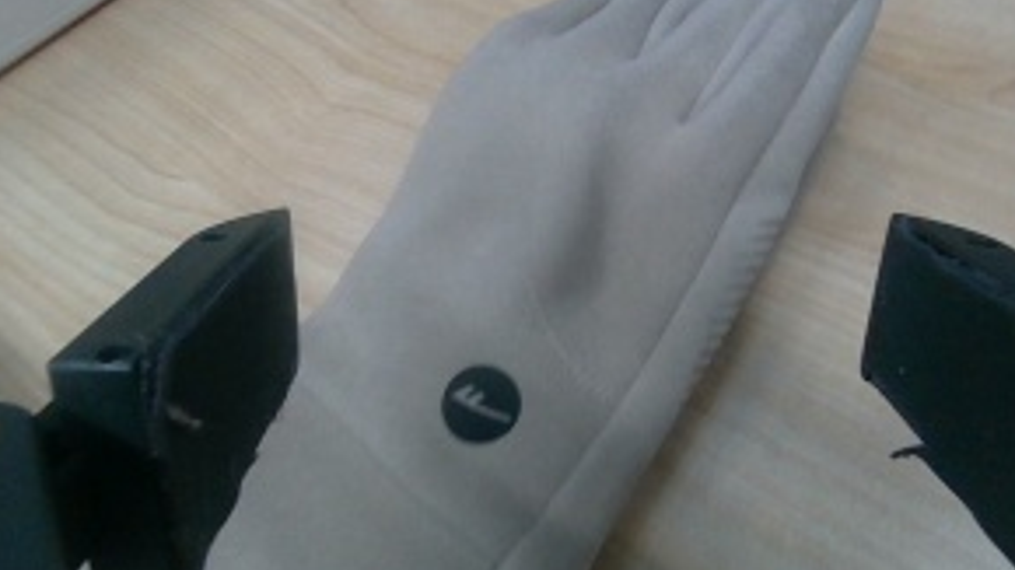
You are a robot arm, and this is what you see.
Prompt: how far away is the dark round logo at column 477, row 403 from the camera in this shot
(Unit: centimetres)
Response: 14.5 cm

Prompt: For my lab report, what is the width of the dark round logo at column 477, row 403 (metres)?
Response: 0.014 m

